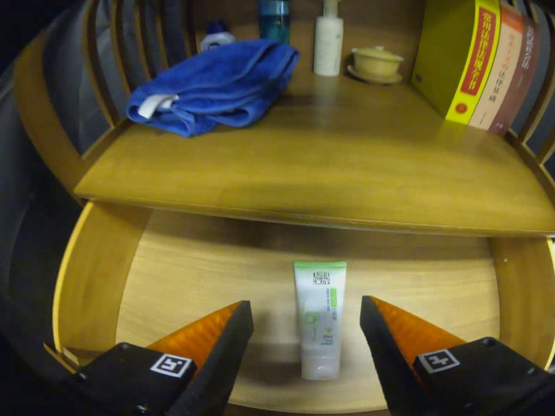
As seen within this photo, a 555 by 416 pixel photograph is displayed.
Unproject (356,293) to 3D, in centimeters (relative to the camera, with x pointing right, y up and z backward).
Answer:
(7.9, -10.2, -22.1)

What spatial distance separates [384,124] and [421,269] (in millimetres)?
187

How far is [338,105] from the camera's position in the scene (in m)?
0.23

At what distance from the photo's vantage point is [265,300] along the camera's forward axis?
0.23 meters

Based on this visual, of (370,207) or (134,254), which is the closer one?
(370,207)

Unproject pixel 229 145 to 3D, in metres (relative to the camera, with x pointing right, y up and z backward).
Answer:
(-0.042, 0.061, -0.194)

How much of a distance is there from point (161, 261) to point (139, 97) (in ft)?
0.72

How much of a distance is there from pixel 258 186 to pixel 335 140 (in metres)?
0.08

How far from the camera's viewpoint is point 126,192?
17.3 centimetres

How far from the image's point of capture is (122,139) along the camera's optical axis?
0.23 metres

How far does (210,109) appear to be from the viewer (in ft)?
0.65

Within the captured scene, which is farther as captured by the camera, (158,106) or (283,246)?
(283,246)

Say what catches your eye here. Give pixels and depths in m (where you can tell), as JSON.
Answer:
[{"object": "folded blue towel", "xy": [215, 86], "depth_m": 0.198}, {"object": "open drawer", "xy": [177, 268], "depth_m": 0.249}, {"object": "bench", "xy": [329, 173], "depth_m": 0.162}, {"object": "white pump bottle", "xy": [327, 35], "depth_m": 0.282}, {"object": "lidded yellow bowl", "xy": [377, 62], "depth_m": 0.274}, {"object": "tube", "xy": [320, 319]}]

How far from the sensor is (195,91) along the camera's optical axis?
0.20 m

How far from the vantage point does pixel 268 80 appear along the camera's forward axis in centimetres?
20.7

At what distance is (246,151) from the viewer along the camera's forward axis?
186 mm

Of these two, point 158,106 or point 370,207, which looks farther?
point 158,106

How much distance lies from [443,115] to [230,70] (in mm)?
251
